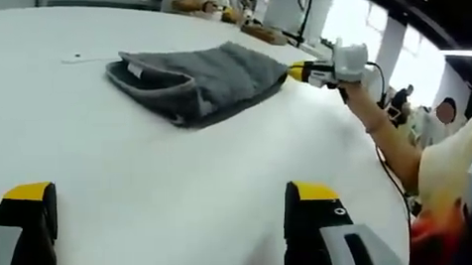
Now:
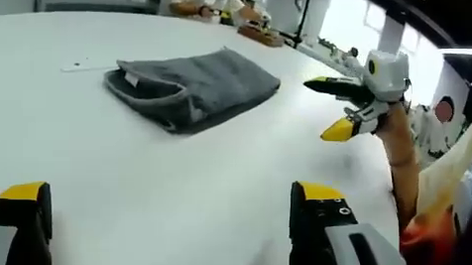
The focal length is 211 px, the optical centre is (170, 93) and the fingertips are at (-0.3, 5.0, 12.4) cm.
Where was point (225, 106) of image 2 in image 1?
[235, 99]
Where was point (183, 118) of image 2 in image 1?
[191, 110]
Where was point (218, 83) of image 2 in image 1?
[226, 76]
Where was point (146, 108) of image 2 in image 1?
[151, 100]
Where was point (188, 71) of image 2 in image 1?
[194, 64]
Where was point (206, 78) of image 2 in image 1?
[213, 71]
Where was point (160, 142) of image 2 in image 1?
[166, 136]
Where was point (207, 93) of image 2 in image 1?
[215, 86]
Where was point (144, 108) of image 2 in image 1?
[149, 100]
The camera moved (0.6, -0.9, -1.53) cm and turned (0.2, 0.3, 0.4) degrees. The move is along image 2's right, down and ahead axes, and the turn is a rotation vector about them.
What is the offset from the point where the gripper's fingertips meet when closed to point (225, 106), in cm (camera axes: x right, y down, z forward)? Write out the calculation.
In image 1: (235, 99)
Lens distortion: small
Without the rotation = (235, 99) rotated by (-0.2, -0.3, -0.4) degrees = (234, 99)
Disparity in x = 234 − 225 = 9 px, too small to triangulate
Estimated depth ≈ 27.9 cm
Right of the camera ≈ 7.5 cm
Down from the camera ≈ 1.8 cm
From the fingertips = (right, down, depth) − fingertips = (7.5, 1.8, 27.9) − (-0.3, 5.0, 12.4) = (7.8, -3.2, 15.5) cm
Between the fingers? no
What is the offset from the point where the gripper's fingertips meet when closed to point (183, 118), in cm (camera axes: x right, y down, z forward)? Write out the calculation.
In image 1: (191, 110)
Lens distortion: small
Without the rotation = (191, 110) rotated by (-0.2, -0.3, -0.4) degrees = (190, 111)
Disparity in x = 190 − 183 = 7 px, too small to triangulate
Estimated depth ≈ 23.4 cm
Right of the camera = (x − centre x) × depth ÷ focal length = (183 − 170) × 23.4 ÷ 211 = 1.4 cm
Down from the camera = (y − centre y) × depth ÷ focal length = (118 − 93) × 23.4 ÷ 211 = 2.8 cm
From the fingertips = (right, down, depth) − fingertips = (1.4, 2.8, 23.4) − (-0.3, 5.0, 12.4) = (1.7, -2.2, 11.0) cm
Between the fingers? no
